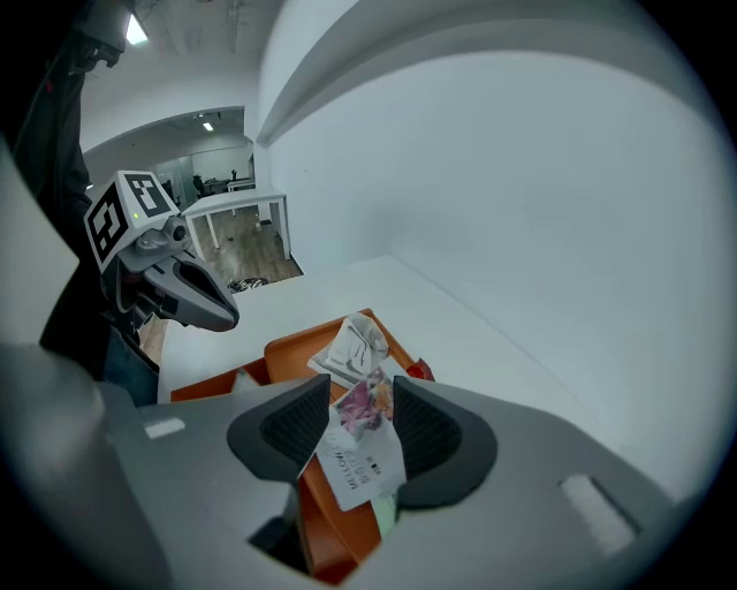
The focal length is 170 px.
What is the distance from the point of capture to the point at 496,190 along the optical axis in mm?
258

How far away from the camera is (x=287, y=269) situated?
1.868 m

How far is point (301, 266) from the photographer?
5.484ft

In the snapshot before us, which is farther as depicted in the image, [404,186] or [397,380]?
[404,186]

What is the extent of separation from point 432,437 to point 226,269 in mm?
2478

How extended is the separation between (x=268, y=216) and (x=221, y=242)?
1.024m

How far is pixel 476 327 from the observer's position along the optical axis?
32.9 centimetres

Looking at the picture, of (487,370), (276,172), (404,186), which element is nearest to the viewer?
(487,370)

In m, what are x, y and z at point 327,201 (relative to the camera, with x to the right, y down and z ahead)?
(-0.196, -0.472, 0.831)

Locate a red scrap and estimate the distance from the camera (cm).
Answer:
(418, 371), 16.6 cm

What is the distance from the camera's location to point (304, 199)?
111.0 cm

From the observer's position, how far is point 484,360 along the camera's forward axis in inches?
10.54

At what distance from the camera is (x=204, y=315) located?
0.130 metres

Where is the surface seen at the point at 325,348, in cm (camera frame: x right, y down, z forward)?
(-4.2, 6.0, 17.6)

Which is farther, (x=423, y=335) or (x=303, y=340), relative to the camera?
(x=423, y=335)

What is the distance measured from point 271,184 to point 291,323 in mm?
2846

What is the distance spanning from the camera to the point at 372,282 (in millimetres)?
419

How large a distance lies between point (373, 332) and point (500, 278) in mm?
300
